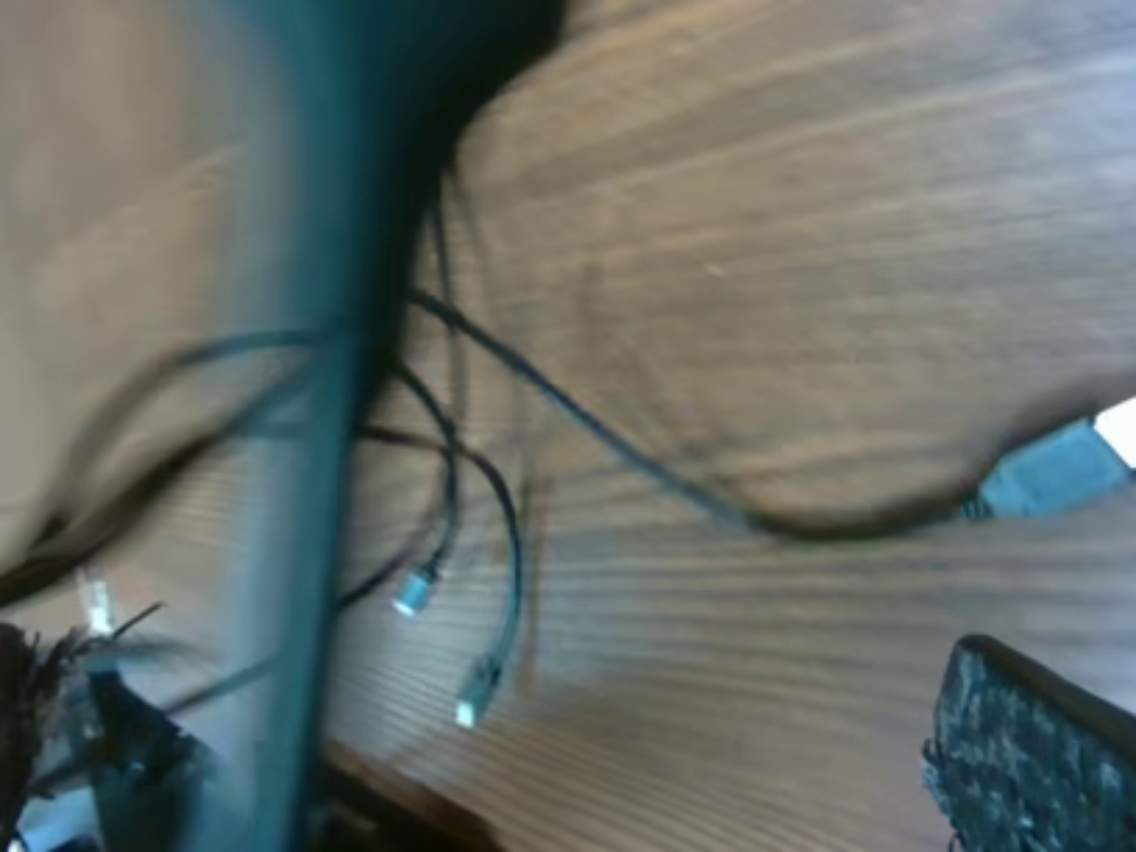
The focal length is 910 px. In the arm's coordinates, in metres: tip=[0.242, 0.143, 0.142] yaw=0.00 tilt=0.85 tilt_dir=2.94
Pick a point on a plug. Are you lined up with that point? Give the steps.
Plug: pixel (1081, 460)
Going straight down, the gripper lands at: (1044, 378)
Gap right in the picture ~ 0.010 m
Gap up in the picture ~ -0.016 m
Picture right, in the arm's axes = (cos(yaw), sin(yaw)) = (cos(0.00), sin(0.00)) = (1.000, 0.000)
Picture up, in the arm's axes = (-sin(yaw), cos(yaw)) = (0.000, 1.000)
Move = gap right * picture right + gap up * picture up = 0.010 * (1.000, 0.000) + (-0.016) * (0.000, 1.000) = (0.010, -0.016) m
Target = tip + move = (0.242, 0.143) + (0.010, -0.016) = (0.252, 0.127) m
Distance to move = sqrt(0.010**2 + (-0.016)**2) = 0.019 m
Lined up (within 0.02 m)? 0.019 < 0.02, so yes
